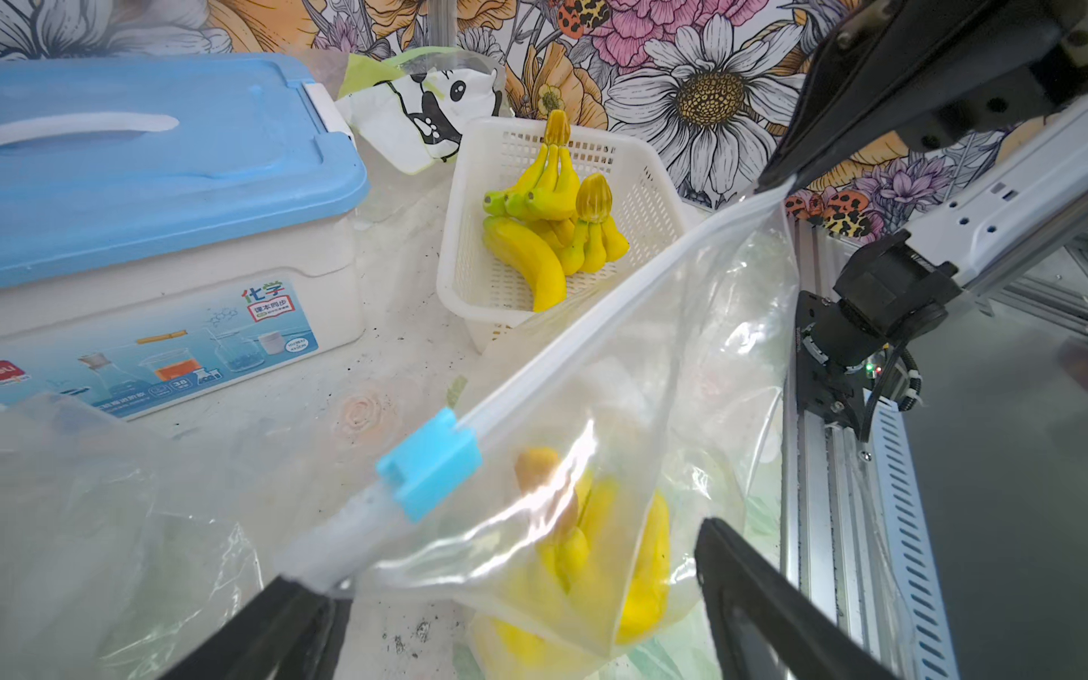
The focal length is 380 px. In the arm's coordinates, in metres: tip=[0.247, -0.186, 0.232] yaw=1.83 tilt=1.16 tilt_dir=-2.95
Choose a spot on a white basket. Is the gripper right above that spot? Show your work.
White basket: at (485, 293)
Going straight down, the gripper lands at: (483, 621)
Offset right in the picture ≈ -0.022 m
Offset up in the picture ≈ 0.308 m
Picture right, in the arm's axes = (cos(yaw), sin(yaw)) = (cos(1.83), sin(1.83)) = (-0.256, 0.967)
Picture up, in the arm's axes = (-sin(yaw), cos(yaw)) = (-0.967, -0.256)
Move = offset right × picture right + offset up × picture up = -0.022 × (-0.256, 0.967) + 0.308 × (-0.967, -0.256) = (-0.292, -0.100) m
New position = tip + move = (0.247, -0.186) + (-0.292, -0.100) = (-0.045, -0.286) m
Distance to move = √((-0.292)² + (-0.100)²) = 0.309 m
Lined up (within 0.02 m)? 0.309 ≥ 0.02, so no
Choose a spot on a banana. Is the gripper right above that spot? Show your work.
Banana: at (511, 239)
Going straight down, the gripper lands at: (483, 621)
Offset right in the picture ≈ 0.004 m
Offset up in the picture ≈ 0.337 m
Picture right, in the arm's axes = (cos(yaw), sin(yaw)) = (cos(1.83), sin(1.83)) = (-0.256, 0.967)
Picture up, in the arm's axes = (-sin(yaw), cos(yaw)) = (-0.967, -0.256)
Move = offset right × picture right + offset up × picture up = 0.004 × (-0.256, 0.967) + 0.337 × (-0.967, -0.256) = (-0.327, -0.082) m
New position = tip + move = (0.247, -0.186) + (-0.327, -0.082) = (-0.080, -0.268) m
Distance to move = √((-0.327)² + (-0.082)²) = 0.337 m
Lined up (within 0.02 m)? 0.337 ≥ 0.02, so no
